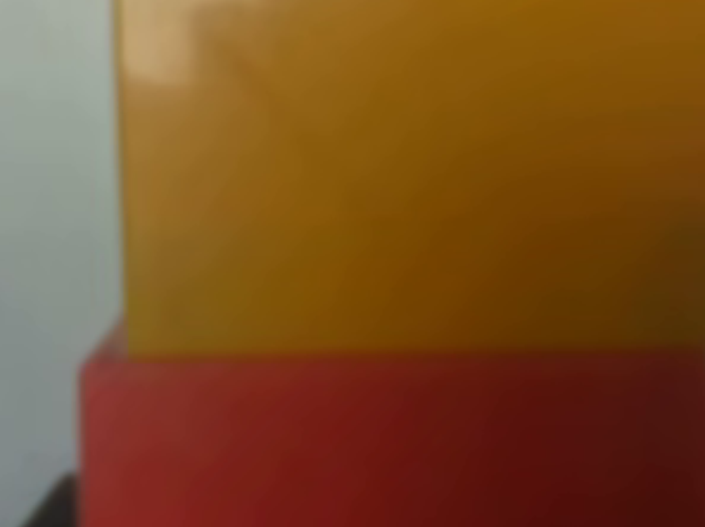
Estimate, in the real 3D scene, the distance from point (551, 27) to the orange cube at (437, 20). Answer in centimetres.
0.7 cm.
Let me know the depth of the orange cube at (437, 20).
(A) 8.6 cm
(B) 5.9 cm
A
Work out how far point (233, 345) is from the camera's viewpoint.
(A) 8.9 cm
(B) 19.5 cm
A
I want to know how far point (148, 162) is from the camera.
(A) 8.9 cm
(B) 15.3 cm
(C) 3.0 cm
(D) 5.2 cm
A
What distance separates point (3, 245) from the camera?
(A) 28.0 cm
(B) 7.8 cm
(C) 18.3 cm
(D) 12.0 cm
D
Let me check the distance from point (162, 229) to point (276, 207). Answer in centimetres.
0.7 cm.
